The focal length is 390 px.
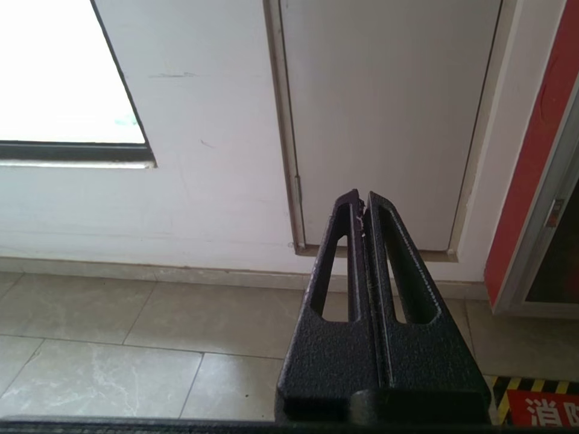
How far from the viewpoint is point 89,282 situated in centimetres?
169.6

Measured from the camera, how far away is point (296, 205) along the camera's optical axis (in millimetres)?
1302

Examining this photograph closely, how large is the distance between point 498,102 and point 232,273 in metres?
1.066

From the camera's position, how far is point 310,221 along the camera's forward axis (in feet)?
4.389

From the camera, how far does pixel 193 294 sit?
1.570 m

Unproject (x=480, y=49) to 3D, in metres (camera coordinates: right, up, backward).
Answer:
(0.452, 0.397, -0.891)

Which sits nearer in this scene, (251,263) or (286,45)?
(286,45)

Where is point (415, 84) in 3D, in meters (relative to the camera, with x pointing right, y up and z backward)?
(0.320, 0.335, -0.974)

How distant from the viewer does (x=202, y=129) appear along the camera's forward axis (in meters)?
1.149

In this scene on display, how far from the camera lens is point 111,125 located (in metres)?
1.300

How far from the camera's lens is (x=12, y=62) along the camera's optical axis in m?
1.230

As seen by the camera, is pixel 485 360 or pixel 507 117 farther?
pixel 485 360

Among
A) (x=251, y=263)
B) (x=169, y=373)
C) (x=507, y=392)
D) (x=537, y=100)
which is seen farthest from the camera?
(x=251, y=263)

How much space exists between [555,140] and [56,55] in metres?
1.312

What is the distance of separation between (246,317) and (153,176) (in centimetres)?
58.3

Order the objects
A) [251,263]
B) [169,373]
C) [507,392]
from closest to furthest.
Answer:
[507,392], [169,373], [251,263]

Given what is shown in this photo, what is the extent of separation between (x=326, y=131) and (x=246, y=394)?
83.5 cm

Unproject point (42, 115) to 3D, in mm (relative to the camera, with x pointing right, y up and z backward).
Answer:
(-775, 322, -1334)

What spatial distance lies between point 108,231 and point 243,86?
32.34 inches

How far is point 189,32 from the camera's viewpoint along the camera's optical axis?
3.221 feet

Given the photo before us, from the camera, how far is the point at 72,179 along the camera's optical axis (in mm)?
1383

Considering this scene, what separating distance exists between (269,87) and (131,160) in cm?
54.7

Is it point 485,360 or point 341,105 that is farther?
point 485,360
